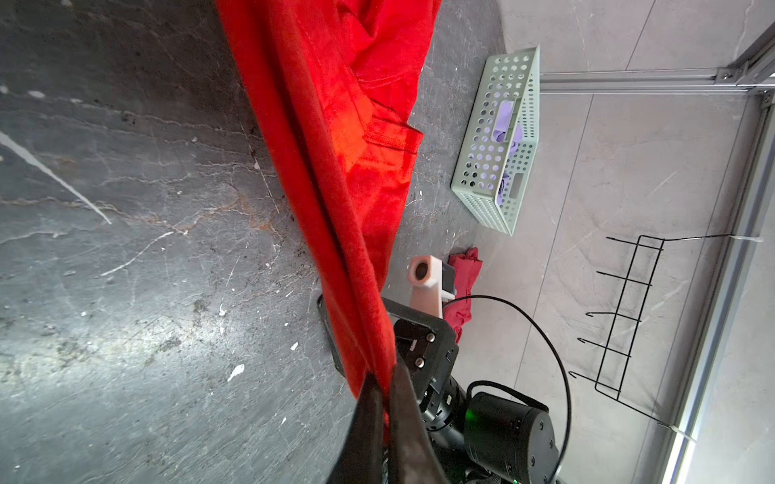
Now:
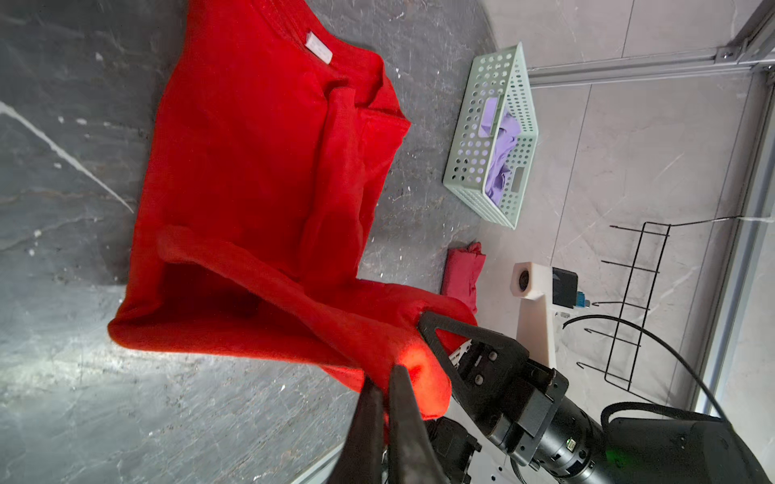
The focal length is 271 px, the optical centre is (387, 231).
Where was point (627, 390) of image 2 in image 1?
[616, 399]
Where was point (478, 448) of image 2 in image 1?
hidden
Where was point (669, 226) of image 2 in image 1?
[662, 241]
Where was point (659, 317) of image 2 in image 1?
[649, 329]
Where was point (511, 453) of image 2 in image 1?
moved
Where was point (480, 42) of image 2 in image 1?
[494, 41]
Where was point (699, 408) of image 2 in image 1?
[685, 417]
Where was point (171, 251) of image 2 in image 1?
moved
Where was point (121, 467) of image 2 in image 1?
out of view
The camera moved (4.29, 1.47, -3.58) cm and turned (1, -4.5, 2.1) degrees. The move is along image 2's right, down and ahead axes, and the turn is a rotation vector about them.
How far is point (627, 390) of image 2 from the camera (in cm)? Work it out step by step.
In image 1: (616, 399)
Lens distortion: small, but non-square pixels can throw off triangulation
Estimated depth: about 58.0 cm
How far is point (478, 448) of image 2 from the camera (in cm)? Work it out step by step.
In image 1: hidden, so can't triangulate
Estimated depth: about 43.1 cm
